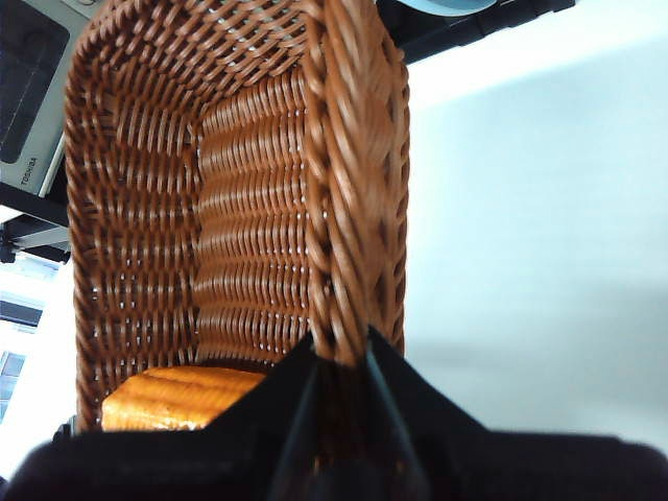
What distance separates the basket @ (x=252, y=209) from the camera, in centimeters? Somewhere near 22.8 cm.
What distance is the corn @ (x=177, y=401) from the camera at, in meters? Looks like 0.203 m.
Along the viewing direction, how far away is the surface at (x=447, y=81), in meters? Approximately 0.438 m.
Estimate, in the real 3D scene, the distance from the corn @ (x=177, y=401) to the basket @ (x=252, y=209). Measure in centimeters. About 9.2 cm.
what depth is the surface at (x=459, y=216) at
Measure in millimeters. 373 mm, roughly.
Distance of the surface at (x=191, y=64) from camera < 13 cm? No
